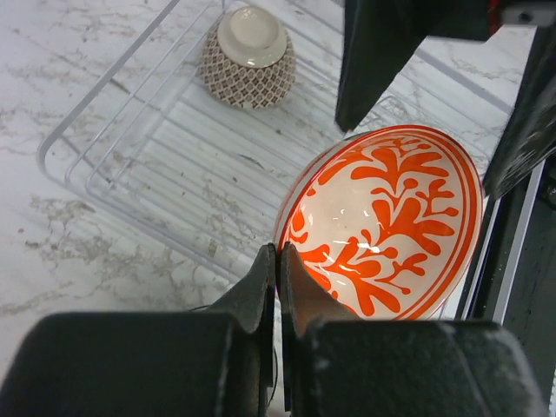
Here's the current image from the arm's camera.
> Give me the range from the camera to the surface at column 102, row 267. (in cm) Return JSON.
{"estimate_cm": 34.0}
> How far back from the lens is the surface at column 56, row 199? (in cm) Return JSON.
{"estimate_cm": 34.5}
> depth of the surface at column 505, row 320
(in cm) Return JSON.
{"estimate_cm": 42.7}
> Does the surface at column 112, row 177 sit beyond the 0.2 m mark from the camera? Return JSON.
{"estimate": true}
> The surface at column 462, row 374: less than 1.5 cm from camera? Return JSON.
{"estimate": false}
